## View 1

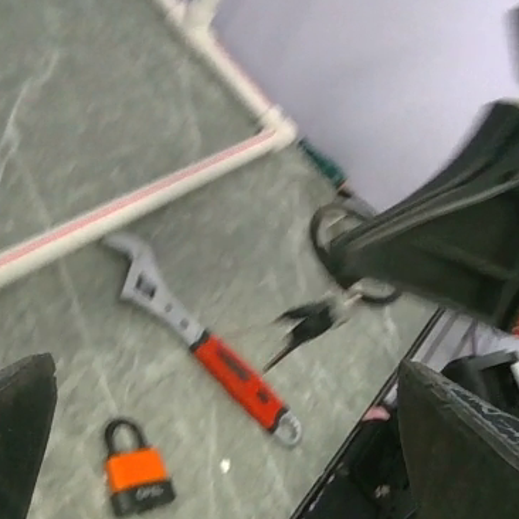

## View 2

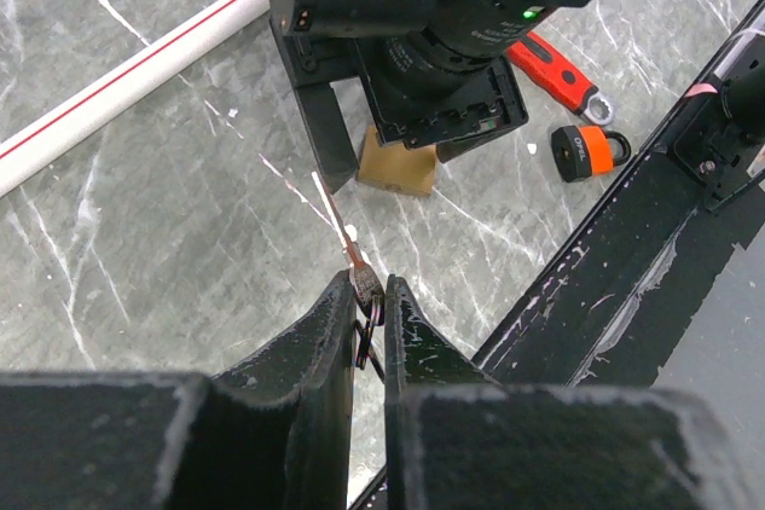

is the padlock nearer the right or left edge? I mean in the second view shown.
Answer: Right
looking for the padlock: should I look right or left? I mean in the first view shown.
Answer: Left
